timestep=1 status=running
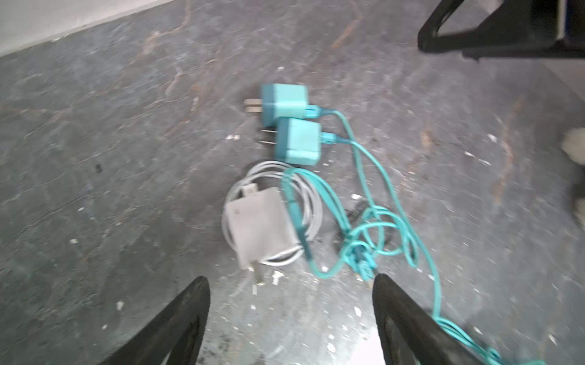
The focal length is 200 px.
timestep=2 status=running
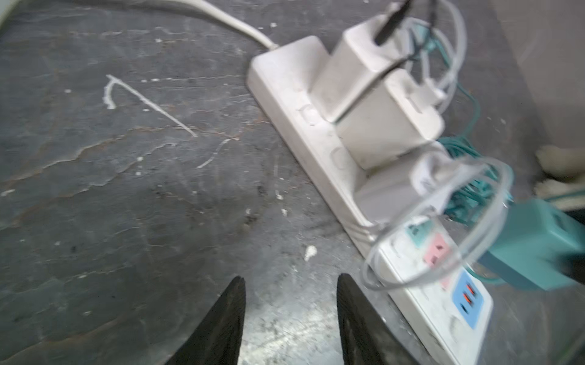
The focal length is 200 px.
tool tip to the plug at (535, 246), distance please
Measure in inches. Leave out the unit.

5.4

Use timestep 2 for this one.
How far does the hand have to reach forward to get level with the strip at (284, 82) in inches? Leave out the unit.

4.7

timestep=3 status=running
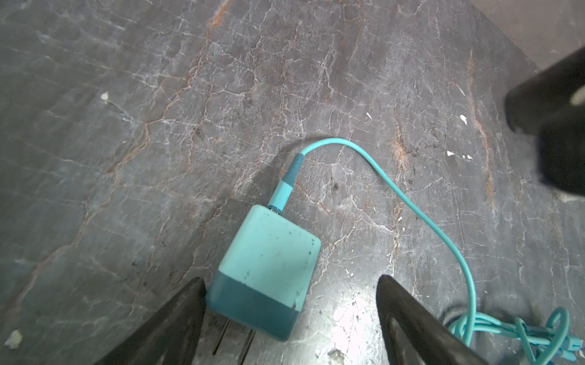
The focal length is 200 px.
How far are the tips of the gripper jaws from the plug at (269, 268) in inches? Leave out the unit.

0.6

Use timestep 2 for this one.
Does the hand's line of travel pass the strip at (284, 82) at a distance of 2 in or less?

no

